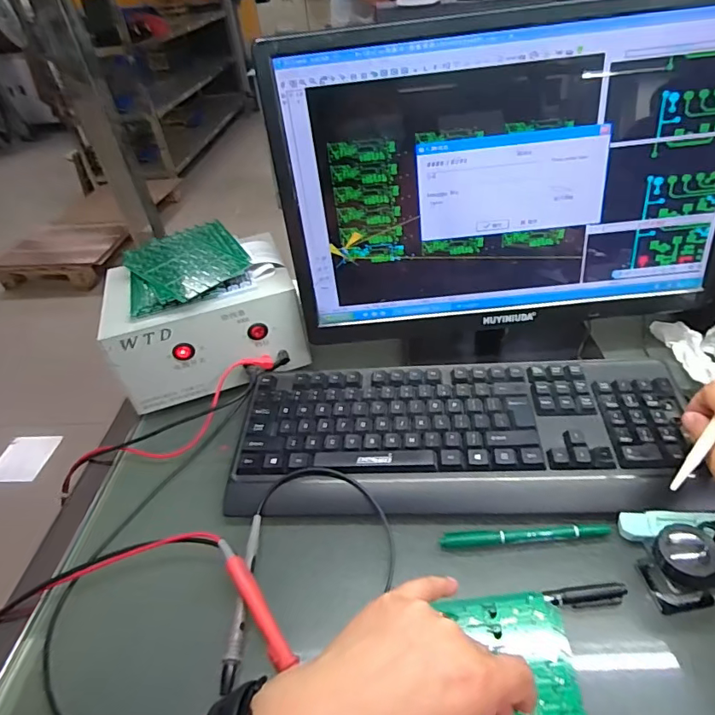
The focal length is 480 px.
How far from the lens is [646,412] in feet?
1.474

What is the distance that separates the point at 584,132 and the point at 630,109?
0.042 metres

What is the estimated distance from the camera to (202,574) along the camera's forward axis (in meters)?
0.435

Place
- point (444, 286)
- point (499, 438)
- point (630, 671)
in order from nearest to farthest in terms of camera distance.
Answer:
point (630, 671) < point (499, 438) < point (444, 286)

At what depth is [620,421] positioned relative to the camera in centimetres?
44.8

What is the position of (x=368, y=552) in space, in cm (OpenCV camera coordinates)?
(1.0, 16.4, 42.3)

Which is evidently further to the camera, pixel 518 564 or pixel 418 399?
pixel 418 399

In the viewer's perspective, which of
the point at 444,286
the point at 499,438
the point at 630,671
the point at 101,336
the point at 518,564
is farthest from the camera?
the point at 444,286

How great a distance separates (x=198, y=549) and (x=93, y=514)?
0.416ft

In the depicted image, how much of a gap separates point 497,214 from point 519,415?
198 millimetres

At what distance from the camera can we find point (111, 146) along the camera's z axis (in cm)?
55.0

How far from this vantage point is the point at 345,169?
447mm

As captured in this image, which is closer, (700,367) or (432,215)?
(432,215)

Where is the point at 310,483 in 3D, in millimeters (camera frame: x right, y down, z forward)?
(-41, 112, 449)

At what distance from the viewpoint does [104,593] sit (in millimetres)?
430

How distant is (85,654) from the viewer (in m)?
0.407

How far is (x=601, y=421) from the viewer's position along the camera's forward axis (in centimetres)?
45.2

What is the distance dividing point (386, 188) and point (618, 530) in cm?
36.3

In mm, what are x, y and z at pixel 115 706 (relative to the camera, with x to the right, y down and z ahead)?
(-181, 261, 390)

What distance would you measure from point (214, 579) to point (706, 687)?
14.58 inches

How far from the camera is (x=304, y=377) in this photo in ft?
1.760

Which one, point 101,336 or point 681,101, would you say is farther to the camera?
point 101,336

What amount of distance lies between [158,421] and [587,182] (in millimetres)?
528
